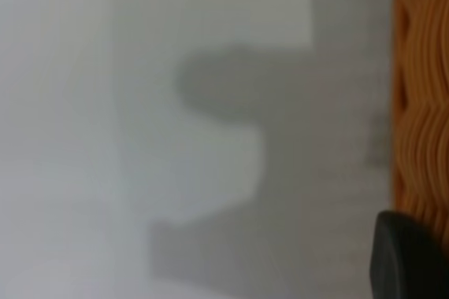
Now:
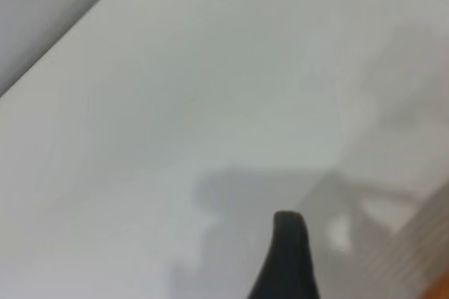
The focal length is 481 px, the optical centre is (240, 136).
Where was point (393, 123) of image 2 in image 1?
out of view
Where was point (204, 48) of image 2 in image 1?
out of view
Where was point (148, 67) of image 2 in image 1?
out of view
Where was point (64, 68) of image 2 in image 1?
out of view
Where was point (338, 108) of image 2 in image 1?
out of view
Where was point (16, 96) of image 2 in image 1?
out of view
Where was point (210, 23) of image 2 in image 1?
out of view
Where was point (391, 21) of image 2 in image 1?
out of view
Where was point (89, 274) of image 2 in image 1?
[79, 77]
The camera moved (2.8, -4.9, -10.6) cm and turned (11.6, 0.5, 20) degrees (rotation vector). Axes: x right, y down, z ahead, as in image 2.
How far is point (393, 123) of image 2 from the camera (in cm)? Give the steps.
Same point in image 1: out of view, so can't triangulate
Estimated depth ≈ 32.8 cm
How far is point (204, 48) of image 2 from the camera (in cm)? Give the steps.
Same point in image 1: out of view, so can't triangulate
Estimated depth ≈ 35.0 cm
